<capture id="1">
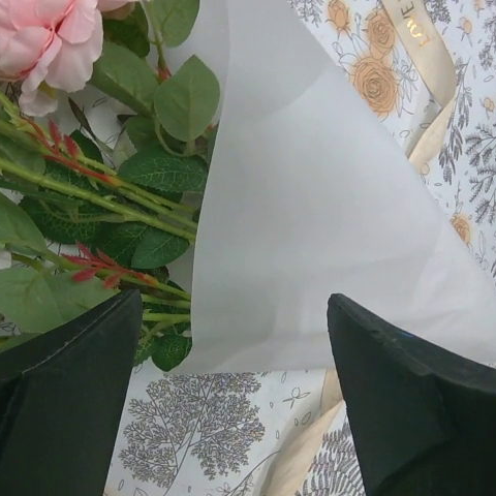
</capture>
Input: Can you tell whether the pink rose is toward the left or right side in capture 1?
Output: left
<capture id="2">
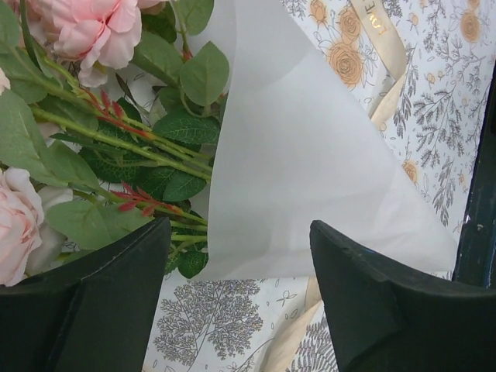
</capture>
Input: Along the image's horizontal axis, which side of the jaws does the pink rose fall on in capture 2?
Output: left
